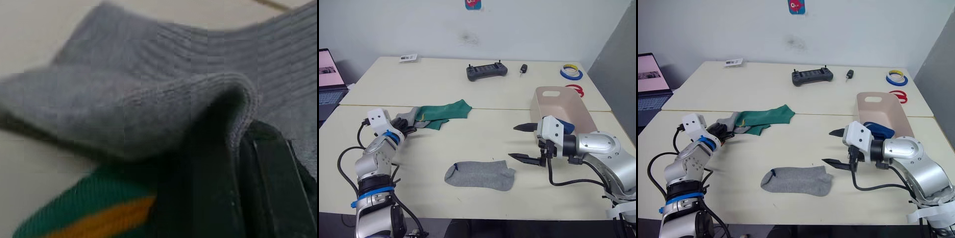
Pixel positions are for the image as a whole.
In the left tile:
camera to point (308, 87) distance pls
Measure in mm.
113 mm

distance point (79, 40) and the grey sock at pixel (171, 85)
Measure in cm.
7.2 cm

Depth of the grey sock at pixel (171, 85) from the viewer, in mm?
79 mm

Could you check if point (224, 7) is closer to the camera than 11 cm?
no

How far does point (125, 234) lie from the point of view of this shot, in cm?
9.2 cm

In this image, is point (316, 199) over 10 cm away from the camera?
no

